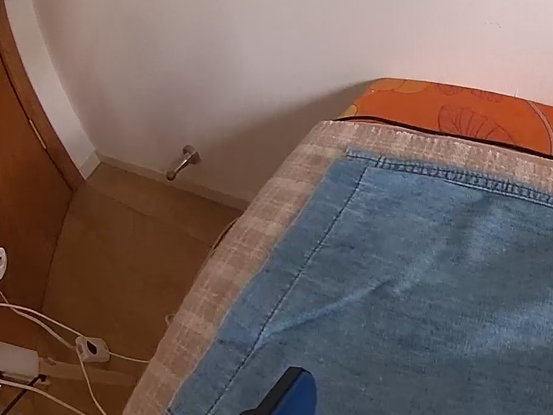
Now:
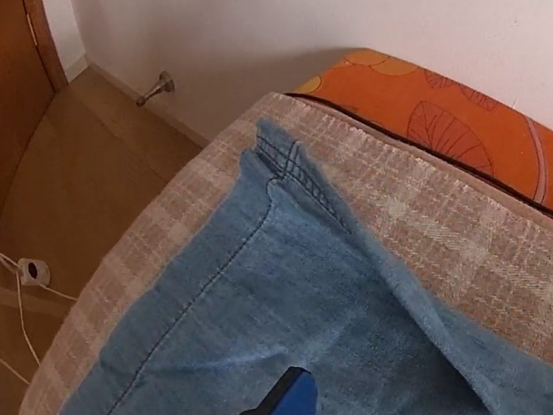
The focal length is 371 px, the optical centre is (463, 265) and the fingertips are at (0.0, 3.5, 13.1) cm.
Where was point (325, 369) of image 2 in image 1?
[425, 285]
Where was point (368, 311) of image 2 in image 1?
[447, 243]
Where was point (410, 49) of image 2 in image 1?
[418, 69]
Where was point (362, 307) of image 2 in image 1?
[442, 242]
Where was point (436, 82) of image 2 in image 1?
[449, 90]
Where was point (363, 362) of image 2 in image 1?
[452, 276]
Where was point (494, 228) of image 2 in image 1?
[527, 176]
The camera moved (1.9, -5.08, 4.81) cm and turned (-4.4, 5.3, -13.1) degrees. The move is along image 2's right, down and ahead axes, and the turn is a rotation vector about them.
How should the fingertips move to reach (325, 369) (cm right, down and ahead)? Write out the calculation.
Same point in image 1: (425, 285)
Lens distortion: large, but it mostly cancels out here
Corrected for the turn = (425, 285) rotated by (4.4, -5.3, 13.1) degrees = (390, 244)
Disparity in y = 244 - 369 = -125 px
Pixels from centre = 244 - 265 = -21 px
Depth = (focal length * move down - pixels from centre * move ahead) / disparity = (371 * (-5.08) - (-21) * 4.81) / (-125) = (-1884.68 - (-101.01)) / (-125) = -1783.67 / (-125) = 14.3 cm
Right of the camera ~ -5.7 cm
Down from the camera ~ 4.3 cm
From the fingertips = (right, down, depth) - fingertips = (-5.7, 4.3, 14.3) - (0.0, 3.5, 13.1) = (-5.7, 0.8, 1.2) cm
Between the fingers? no
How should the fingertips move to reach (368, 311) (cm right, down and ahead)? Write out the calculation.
Same point in image 1: (447, 243)
Lens distortion: small
Corrected for the turn = (447, 243) rotated by (4.4, -5.3, 13.1) degrees = (421, 207)
Disparity in y = 207 - 311 = -104 px
Pixels from centre = 207 - 265 = -58 px
Depth = (focal length * move down - pixels from centre * move ahead) / disparity = (371 * (-5.08) - (-58) * 4.81) / (-104) = (-1884.68 - (-278.98)) / (-104) = -1605.7 / (-104) = 15.4 cm
Right of the camera ~ -4.1 cm
Down from the camera ~ 1.9 cm
From the fingertips = (right, down, depth) - fingertips = (-4.1, 1.9, 15.4) - (0.0, 3.5, 13.1) = (-4.1, -1.6, 2.3) cm
Between the fingers? no
